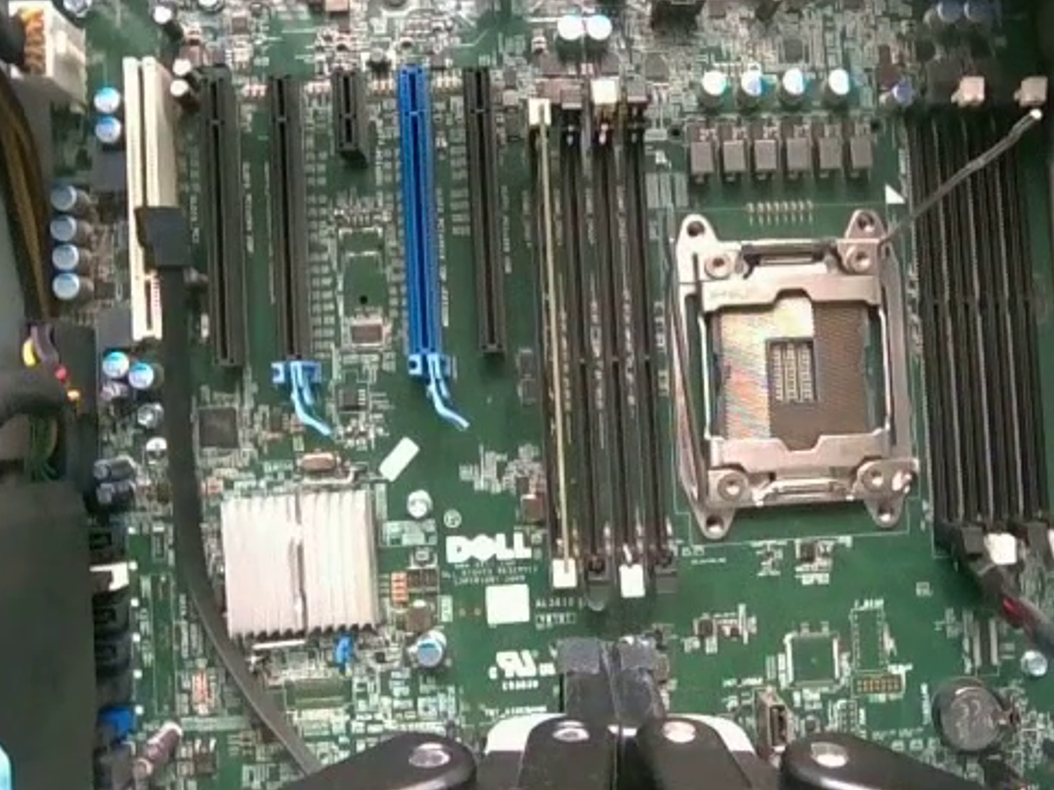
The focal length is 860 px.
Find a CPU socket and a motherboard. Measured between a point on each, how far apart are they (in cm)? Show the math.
CPU socket: pixel (788, 329), depth ≈ 27.5 cm
Motherboard: pixel (582, 340), depth ≈ 27.1 cm
Offset in the image plane ≈ 6.6 cm
Depth offset = 27.5 − 27.1 = 0.4 cm
Total distance = √(offset in the image plane² + depth offset²) = √(6.6² + 0.4²) = 6.6 cm
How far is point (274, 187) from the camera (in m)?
0.27
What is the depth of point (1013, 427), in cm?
27.9
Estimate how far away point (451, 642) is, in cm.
27.0
